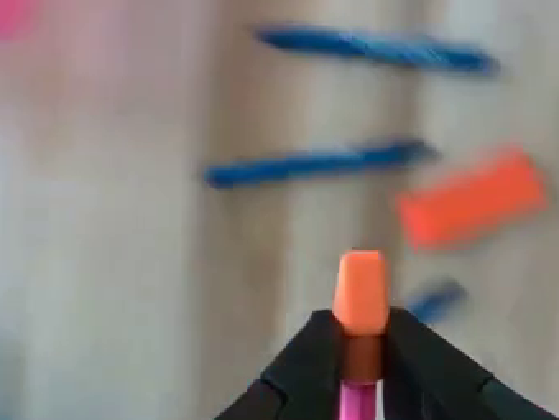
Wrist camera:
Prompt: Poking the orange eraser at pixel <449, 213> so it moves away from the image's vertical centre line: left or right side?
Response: left

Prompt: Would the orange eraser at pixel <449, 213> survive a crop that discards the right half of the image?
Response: no

